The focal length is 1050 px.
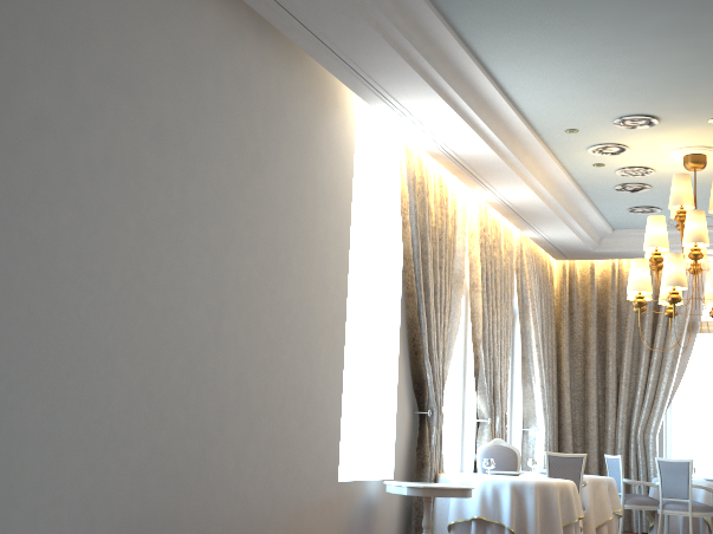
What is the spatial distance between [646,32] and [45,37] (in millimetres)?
4662

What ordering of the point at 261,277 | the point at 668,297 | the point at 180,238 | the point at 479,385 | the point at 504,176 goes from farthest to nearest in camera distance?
the point at 479,385
the point at 504,176
the point at 668,297
the point at 261,277
the point at 180,238

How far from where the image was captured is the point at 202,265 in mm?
7022

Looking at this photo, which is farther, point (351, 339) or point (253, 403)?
point (351, 339)

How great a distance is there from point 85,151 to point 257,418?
2.67 metres

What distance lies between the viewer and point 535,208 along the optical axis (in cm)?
1301

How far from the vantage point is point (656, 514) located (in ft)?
46.3

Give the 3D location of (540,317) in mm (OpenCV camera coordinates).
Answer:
(2672, 728, 15298)

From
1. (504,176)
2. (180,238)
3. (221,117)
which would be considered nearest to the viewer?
(180,238)

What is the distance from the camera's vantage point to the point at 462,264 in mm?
12110

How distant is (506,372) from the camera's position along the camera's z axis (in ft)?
44.3

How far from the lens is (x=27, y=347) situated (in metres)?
5.38

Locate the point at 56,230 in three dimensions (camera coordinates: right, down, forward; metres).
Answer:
(-1.62, -0.19, 5.61)

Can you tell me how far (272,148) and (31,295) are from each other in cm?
299

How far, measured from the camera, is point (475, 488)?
1026cm

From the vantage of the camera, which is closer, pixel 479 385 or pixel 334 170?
pixel 334 170

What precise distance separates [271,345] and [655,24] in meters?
3.76

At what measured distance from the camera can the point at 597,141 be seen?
36.0 feet

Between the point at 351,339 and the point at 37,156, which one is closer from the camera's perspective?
the point at 37,156

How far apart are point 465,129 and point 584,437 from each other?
7.52 metres

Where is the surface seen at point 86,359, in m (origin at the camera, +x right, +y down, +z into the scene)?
(-1.51, 0.52, 5.84)

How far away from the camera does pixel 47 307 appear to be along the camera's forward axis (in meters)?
5.53

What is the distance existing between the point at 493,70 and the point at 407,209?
1.98 metres
